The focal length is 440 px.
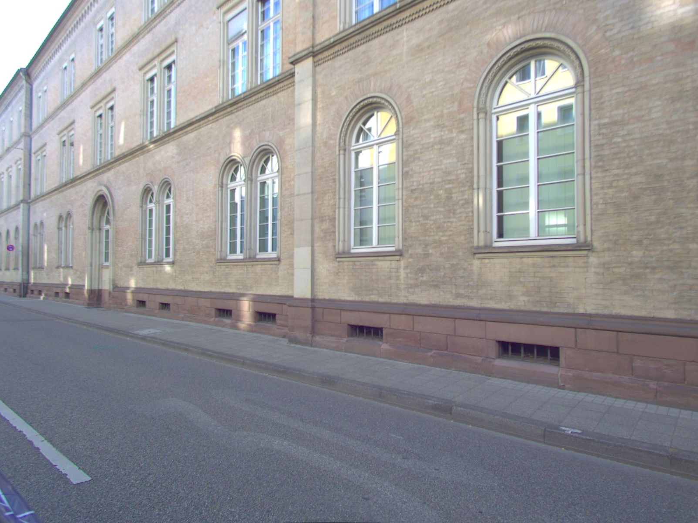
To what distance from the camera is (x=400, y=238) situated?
24.4ft

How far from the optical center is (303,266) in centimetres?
892

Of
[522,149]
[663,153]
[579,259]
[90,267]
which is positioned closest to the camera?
[663,153]

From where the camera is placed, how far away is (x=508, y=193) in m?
6.96

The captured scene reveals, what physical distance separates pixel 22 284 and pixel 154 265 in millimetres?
18297

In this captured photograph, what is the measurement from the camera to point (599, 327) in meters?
5.37

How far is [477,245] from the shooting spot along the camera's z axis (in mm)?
6518

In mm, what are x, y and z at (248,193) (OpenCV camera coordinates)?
(-2545, -1680, 10980)

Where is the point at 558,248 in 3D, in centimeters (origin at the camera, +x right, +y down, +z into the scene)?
(272, -16, 574)

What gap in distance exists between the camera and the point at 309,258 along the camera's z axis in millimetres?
8827

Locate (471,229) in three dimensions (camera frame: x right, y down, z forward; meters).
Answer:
(1.84, -0.46, 6.59)

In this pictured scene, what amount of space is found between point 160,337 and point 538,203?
8.57 m

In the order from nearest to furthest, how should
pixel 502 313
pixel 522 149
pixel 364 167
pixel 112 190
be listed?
pixel 502 313 < pixel 522 149 < pixel 364 167 < pixel 112 190

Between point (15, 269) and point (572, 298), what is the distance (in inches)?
1340

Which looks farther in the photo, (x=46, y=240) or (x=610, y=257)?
(x=46, y=240)

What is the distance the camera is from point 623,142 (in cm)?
531

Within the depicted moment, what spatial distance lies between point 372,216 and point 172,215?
8459mm

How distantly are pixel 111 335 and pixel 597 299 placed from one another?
11256 mm

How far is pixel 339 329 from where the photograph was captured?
8.19m

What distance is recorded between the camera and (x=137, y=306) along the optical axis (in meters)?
15.4

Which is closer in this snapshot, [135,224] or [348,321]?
[348,321]

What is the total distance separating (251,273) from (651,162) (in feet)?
27.3

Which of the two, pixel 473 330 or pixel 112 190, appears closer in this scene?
pixel 473 330
